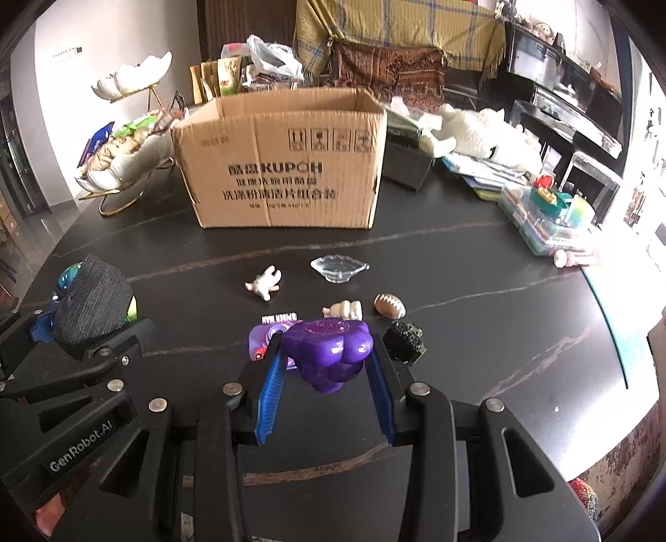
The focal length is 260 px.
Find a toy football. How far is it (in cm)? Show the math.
Location: (389, 305)
Endpoints: (374, 300), (405, 312)
Size in the image = sqrt((405 - 374)^2 + (312 - 300)^2) = 33 px
Actual size ≈ 3.2 cm
Distance from the camera = focal length * actual size / size in the image = 260 * 3.2 / 33 = 25.2 cm
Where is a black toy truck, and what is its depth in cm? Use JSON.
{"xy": [404, 340], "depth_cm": 19.6}
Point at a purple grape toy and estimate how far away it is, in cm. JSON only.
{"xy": [329, 355], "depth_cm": 9.1}
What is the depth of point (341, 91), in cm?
30.4
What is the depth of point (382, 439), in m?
0.167
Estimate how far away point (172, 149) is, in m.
0.382
